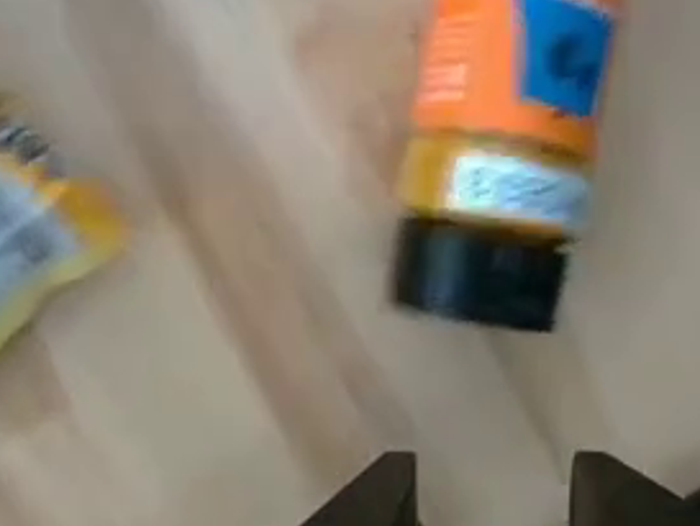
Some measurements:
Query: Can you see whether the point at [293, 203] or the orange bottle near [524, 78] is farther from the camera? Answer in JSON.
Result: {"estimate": "point at [293, 203]"}
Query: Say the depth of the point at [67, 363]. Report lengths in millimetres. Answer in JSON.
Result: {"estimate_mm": 220}
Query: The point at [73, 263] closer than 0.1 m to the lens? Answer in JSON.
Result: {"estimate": false}
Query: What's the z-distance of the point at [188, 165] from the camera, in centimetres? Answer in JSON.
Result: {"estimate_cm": 22.0}
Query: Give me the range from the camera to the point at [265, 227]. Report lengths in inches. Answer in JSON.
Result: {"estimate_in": 8.8}
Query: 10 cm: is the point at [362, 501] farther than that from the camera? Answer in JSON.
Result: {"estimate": false}
